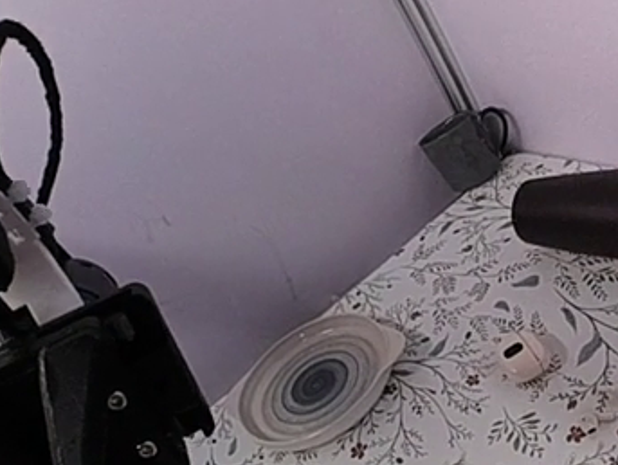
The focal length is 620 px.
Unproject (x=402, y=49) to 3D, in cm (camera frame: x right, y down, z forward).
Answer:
(13.2, -25.7, 83.3)

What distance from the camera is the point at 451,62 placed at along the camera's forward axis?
33.11 inches

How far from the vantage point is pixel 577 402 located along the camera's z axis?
464 millimetres

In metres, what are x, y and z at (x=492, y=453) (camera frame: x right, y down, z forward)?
(0.154, 0.180, 0.471)

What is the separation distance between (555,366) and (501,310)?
107 mm

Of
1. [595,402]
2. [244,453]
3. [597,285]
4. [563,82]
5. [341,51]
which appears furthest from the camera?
[341,51]

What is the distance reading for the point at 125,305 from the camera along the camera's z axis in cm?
20.5

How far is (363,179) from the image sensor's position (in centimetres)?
84.8

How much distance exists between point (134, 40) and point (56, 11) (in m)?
0.10

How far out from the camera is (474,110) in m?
0.86

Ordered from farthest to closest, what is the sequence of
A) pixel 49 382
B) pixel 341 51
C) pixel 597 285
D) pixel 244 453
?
pixel 341 51
pixel 244 453
pixel 597 285
pixel 49 382

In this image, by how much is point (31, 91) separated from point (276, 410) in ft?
1.49

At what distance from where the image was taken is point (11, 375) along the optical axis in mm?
178

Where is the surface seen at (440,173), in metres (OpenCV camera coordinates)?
(0.196, -0.088, 0.902)

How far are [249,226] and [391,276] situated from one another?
0.19 m

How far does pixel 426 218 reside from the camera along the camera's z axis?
90.7 centimetres

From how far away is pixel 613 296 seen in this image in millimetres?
534

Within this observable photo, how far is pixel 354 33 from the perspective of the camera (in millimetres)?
797

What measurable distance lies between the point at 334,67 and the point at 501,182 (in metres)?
0.27

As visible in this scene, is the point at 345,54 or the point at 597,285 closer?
the point at 597,285

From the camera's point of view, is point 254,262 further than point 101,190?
Yes

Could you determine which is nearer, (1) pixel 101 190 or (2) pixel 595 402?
(2) pixel 595 402

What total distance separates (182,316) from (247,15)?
0.39 m
